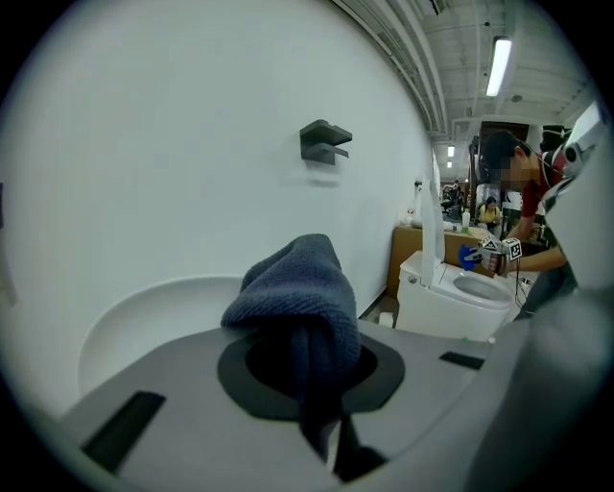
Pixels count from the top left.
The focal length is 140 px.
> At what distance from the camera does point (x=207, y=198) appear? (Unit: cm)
About 28.1 cm from the camera.
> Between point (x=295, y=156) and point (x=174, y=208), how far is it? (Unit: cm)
That's roughly 35.7 cm.
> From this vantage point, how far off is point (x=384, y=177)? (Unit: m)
Point (x=384, y=177) sits about 0.826 m away.
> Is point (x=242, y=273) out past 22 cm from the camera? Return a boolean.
true
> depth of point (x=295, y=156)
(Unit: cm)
It's 40.7 cm away.
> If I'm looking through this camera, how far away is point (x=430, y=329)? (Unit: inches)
The depth is 23.5 in.
